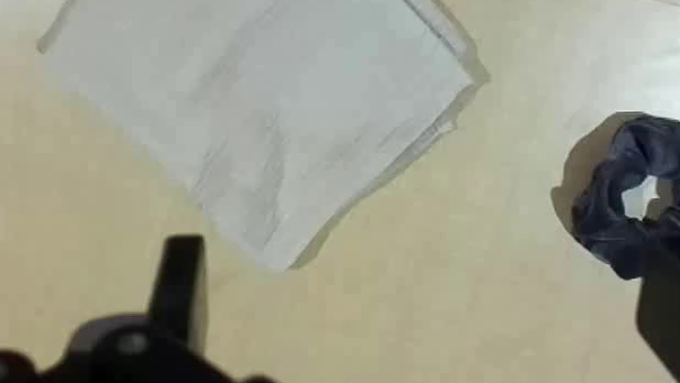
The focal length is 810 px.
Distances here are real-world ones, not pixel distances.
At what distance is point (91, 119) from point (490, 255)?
279 mm

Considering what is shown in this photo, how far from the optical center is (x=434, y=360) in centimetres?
56.2

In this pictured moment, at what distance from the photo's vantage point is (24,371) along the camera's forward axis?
0.350 ft

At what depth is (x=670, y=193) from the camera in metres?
0.51

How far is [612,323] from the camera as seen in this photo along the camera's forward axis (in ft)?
1.78

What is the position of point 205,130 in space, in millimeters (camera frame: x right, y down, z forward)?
(-88, -40, 520)

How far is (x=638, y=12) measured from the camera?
0.48 m

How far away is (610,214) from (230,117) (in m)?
0.24

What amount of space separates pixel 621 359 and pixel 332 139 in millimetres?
241

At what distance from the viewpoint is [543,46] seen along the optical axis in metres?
0.49

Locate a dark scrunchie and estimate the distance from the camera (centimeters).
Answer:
(654, 193), 51.0 centimeters

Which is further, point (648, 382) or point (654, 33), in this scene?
point (648, 382)

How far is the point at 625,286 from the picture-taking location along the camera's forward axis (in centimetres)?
53.4

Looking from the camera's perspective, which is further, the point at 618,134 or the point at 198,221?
the point at 198,221

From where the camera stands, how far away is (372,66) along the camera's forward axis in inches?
19.19

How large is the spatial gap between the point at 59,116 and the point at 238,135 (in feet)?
0.41

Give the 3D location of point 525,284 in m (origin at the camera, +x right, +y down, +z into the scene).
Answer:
(0.120, 0.061, 0.540)
